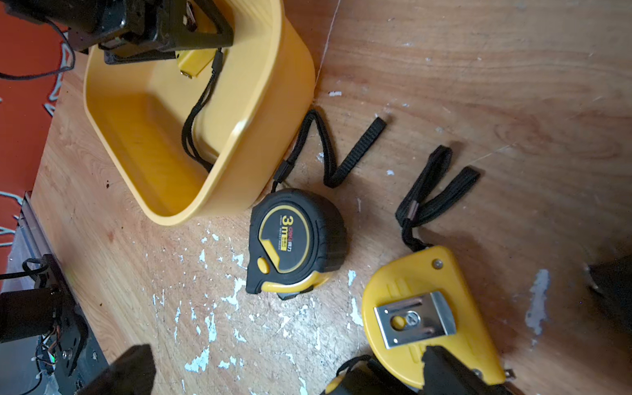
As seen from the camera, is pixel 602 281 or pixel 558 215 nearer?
pixel 602 281

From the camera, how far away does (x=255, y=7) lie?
0.713ft

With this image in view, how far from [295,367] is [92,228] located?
0.35 m

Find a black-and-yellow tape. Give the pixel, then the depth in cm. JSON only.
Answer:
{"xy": [296, 243], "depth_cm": 16.0}

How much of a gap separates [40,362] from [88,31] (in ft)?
1.63

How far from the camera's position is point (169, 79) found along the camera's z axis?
0.30 m

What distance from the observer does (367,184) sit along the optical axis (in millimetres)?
182

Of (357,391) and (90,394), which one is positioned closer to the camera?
(90,394)

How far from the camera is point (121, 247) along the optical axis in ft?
1.04

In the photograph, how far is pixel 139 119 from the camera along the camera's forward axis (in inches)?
11.61

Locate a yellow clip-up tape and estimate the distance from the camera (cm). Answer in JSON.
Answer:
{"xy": [417, 298], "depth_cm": 13.7}

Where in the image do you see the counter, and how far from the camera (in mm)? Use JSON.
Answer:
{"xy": [502, 74], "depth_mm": 155}

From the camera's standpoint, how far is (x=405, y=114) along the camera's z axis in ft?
0.58

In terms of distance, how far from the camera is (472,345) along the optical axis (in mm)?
127

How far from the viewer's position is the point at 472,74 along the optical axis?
0.531ft

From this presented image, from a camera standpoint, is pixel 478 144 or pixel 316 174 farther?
pixel 316 174

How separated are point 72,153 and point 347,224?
0.50 m

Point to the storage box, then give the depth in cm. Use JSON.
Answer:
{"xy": [273, 115], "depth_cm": 17.2}

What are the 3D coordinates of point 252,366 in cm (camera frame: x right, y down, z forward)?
(-5.0, 12.2, 20.5)

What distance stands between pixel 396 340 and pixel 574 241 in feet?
0.29

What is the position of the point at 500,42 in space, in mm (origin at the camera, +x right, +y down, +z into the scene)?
(97, -76, 158)
